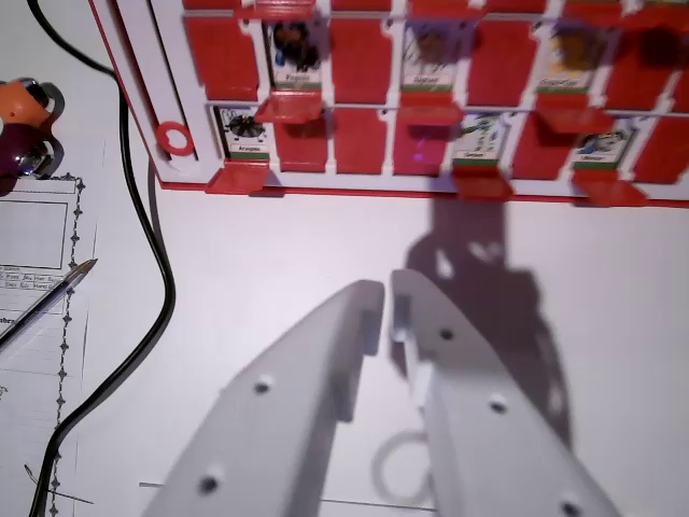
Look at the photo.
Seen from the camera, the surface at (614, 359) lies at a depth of 21cm.
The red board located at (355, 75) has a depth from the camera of 18cm.
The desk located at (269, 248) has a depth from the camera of 23cm.
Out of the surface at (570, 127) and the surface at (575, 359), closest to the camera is the surface at (570, 127).
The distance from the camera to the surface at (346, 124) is 19cm.
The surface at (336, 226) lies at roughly 23cm from the camera.
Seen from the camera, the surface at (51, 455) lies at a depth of 22cm.
